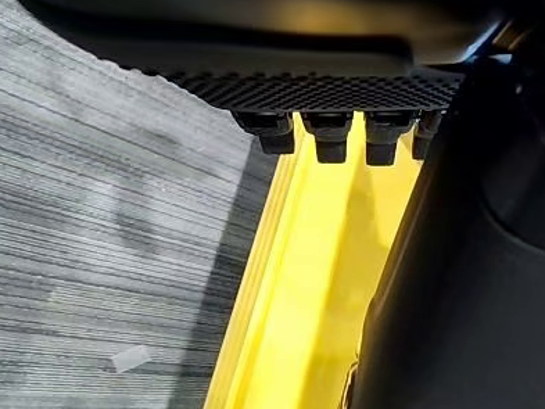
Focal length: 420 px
Guess how far the spot at (416, 381) is from the lens. No need to be exact. Answer in a sentence.
In camera coordinates, the spot at (416, 381) has a depth of 3 inches.
So how far away from us is the spot at (530, 309) in this picture? No need to be exact. Answer in a sentence.
The spot at (530, 309) lies at roughly 2 inches from the camera.
How far are the spot at (418, 132) and the spot at (53, 327) from each other? No need to be exact. Answer in a sentence.
The distance separating the spot at (418, 132) and the spot at (53, 327) is roughly 22 inches.
Distance of the spot at (53, 327) from the lens? No need to be exact. Answer in a sentence.
The range from the camera to the spot at (53, 327) is 23 inches.
Work out how far the spot at (418, 132) is from the camera's viewpoint. No need to be exact. Answer in a sentence.
The spot at (418, 132) appears at a camera distance of 6 inches.
depth from camera for the spot at (228, 391)
No need to be exact. Answer in a sentence.
The depth of the spot at (228, 391) is 18 inches.
What's the camera depth reading for the spot at (204, 226)? No need to be exact. Answer in a sentence.
In camera coordinates, the spot at (204, 226) has a depth of 27 inches.
If you stretched a string from the spot at (530, 309) straight to the spot at (228, 391), how long would it be? No need to be exact. Answer in a sentence.
The spot at (228, 391) lies at a distance from the spot at (530, 309) of about 18 inches.
